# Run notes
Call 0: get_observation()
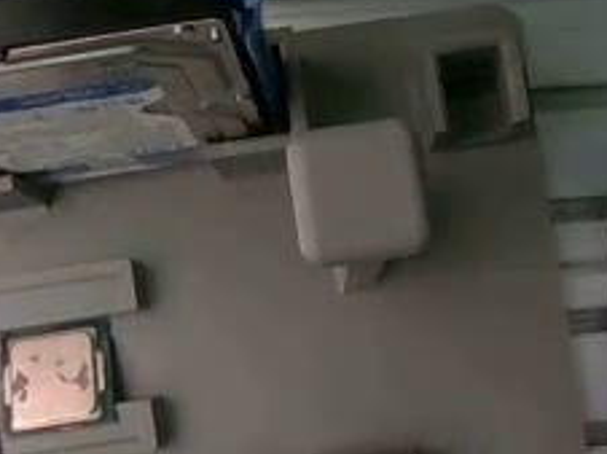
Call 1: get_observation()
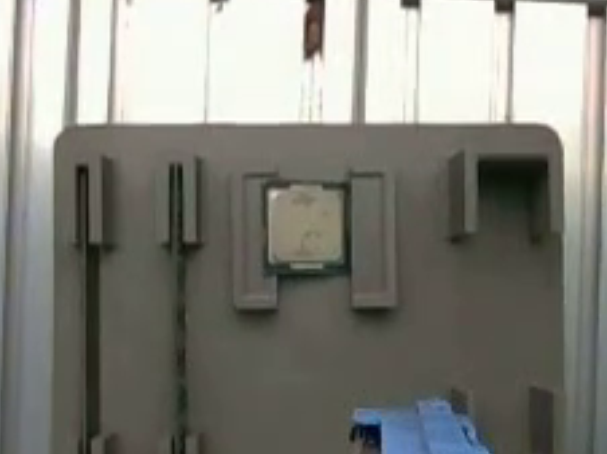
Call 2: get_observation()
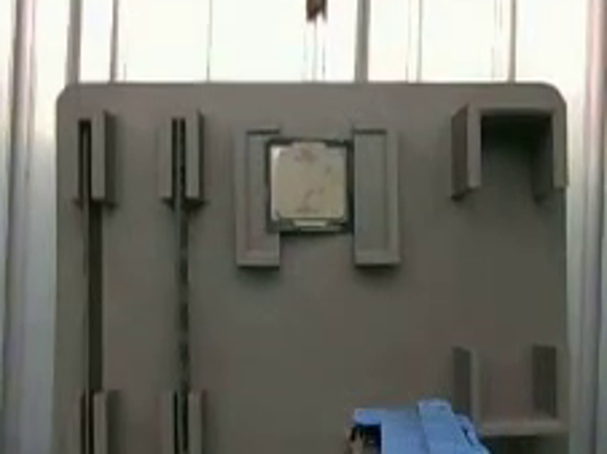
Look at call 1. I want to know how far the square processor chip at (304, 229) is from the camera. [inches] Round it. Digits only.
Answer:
17
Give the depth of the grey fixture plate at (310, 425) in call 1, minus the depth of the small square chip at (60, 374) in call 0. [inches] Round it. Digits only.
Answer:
3
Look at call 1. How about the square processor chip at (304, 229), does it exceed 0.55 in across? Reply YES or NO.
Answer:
YES
